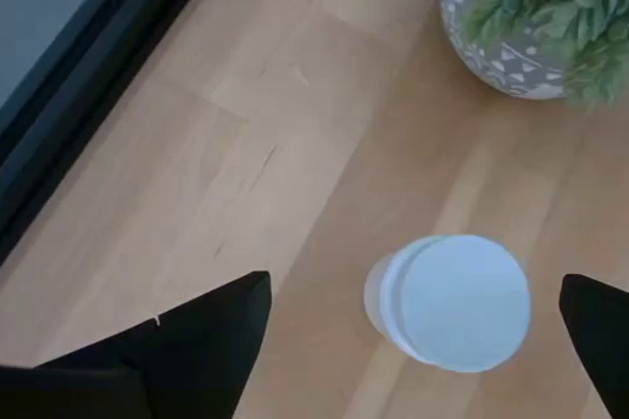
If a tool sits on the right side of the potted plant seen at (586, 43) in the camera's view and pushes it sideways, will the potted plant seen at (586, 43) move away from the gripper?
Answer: no
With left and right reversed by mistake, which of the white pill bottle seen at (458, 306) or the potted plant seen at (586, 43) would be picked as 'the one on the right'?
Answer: the white pill bottle
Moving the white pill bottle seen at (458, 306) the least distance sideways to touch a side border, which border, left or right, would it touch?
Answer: right
